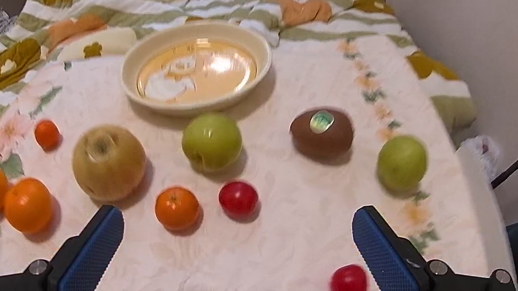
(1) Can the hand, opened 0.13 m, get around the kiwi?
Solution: yes
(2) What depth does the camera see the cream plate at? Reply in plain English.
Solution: I'd estimate 0.370 m.
